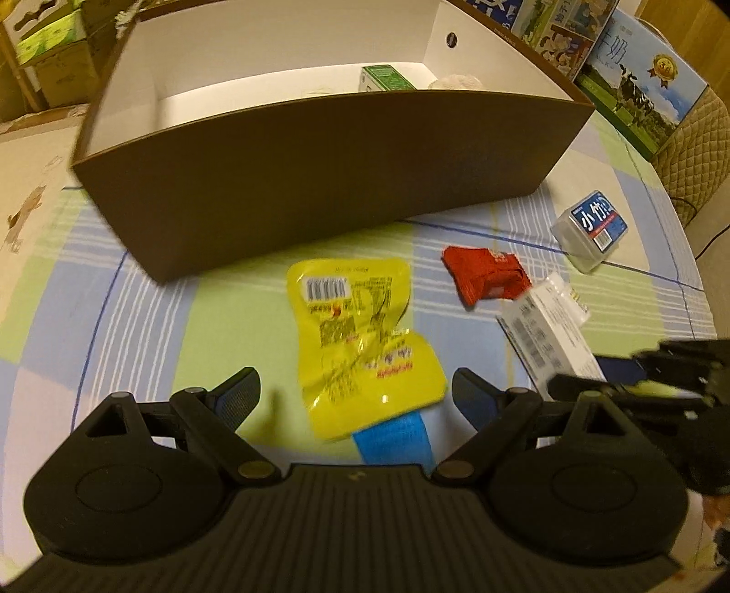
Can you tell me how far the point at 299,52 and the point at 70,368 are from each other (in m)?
0.382

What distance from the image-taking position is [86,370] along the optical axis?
174 millimetres

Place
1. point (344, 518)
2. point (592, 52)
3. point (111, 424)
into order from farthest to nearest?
1. point (592, 52)
2. point (111, 424)
3. point (344, 518)

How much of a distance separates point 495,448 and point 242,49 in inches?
15.77

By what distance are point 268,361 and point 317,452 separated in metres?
0.063

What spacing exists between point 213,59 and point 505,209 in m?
0.340

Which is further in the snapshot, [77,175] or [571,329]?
[571,329]

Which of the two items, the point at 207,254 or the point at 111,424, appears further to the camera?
the point at 207,254

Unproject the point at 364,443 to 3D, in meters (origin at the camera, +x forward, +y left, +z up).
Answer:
(0.171, -0.004, -0.084)

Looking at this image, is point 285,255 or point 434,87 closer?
point 285,255

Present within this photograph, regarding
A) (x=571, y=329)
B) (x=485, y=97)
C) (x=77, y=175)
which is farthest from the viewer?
(x=571, y=329)

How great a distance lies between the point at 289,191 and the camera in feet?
0.597

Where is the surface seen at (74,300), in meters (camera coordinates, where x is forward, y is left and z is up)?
(0.194, 0.217, -0.009)

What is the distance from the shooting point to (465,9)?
0.877 feet

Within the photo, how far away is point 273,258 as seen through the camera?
233 mm

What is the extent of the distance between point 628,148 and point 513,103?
1.466 ft

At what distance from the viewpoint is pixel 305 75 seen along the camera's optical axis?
333 mm

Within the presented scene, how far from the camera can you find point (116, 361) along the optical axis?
7.16 inches

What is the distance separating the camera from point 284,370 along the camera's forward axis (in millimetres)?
199

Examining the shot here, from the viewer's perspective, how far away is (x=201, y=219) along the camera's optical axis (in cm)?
17.2

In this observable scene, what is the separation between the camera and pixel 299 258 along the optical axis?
0.236m

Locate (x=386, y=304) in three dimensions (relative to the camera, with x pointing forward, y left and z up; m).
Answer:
(0.214, -0.018, -0.010)

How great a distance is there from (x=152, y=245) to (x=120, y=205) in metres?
0.040
